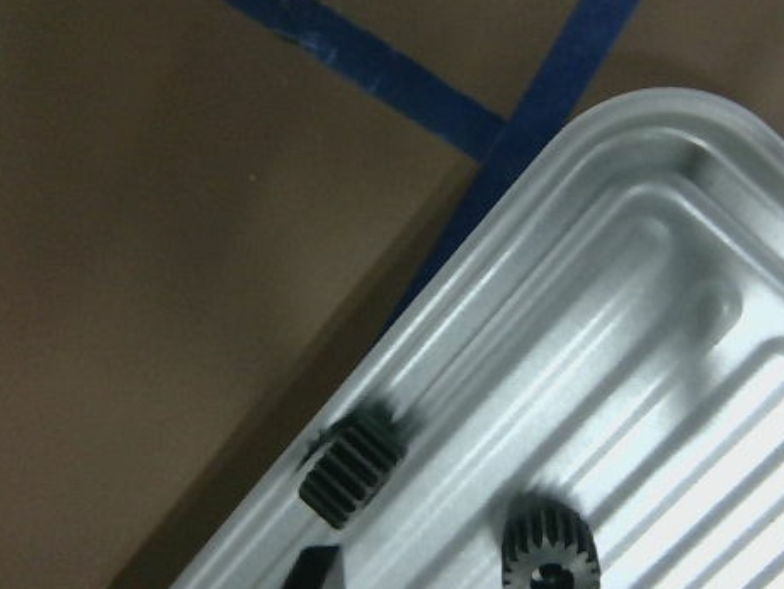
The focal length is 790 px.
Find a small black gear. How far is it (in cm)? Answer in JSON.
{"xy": [548, 547], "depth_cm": 16.8}
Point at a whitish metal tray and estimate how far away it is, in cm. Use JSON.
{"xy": [672, 339], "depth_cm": 16.9}
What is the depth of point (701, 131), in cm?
15.5
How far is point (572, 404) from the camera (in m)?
0.17
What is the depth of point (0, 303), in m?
0.17
